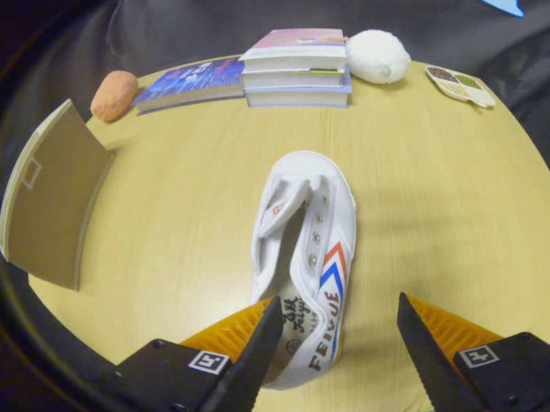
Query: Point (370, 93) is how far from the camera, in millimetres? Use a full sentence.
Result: Looking through the camera, point (370, 93) is about 356 mm away.
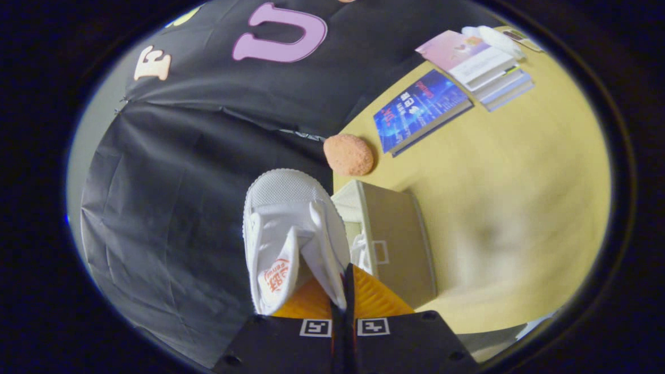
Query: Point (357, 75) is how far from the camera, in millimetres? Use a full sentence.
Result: Looking through the camera, point (357, 75) is about 591 mm away.
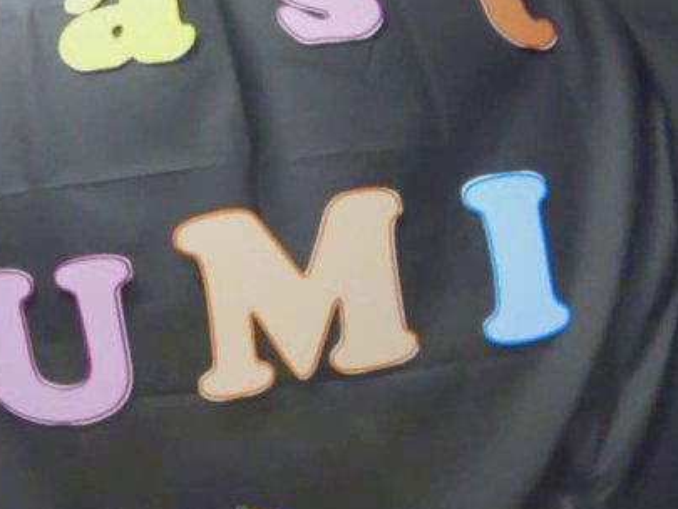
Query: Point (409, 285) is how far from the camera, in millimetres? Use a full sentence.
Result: Looking through the camera, point (409, 285) is about 883 mm away.
